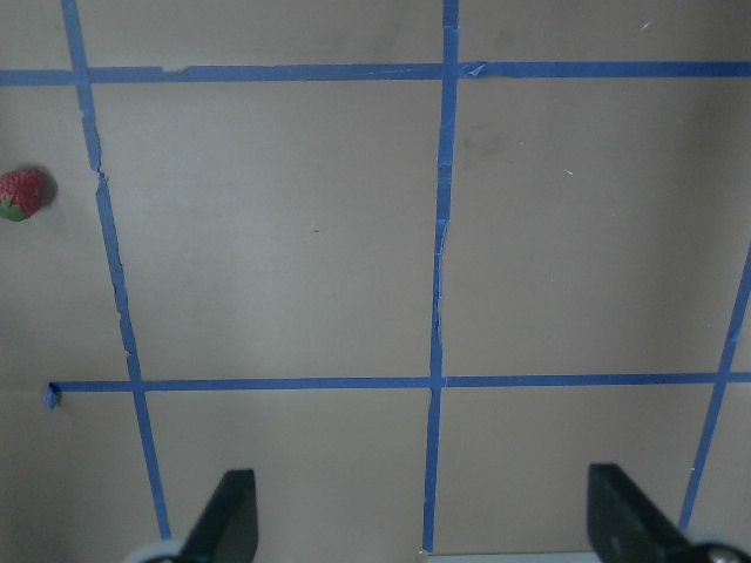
Query: What's the sideways correction so the jaws line up with the red strawberry?
[A] right 9.9 inches
[B] left 9.9 inches
Result: B
Query: How much does the wrist need to advance for the fingertips to be even with the red strawberry?
[A] 44.7 inches
[B] 8.3 inches
[C] 25.5 inches
[D] 14.5 inches
Result: B
Query: In the camera on the hand, the red strawberry is how much up or down from the gripper center line?
[A] up 4.0 inches
[B] down 4.0 inches
Result: A
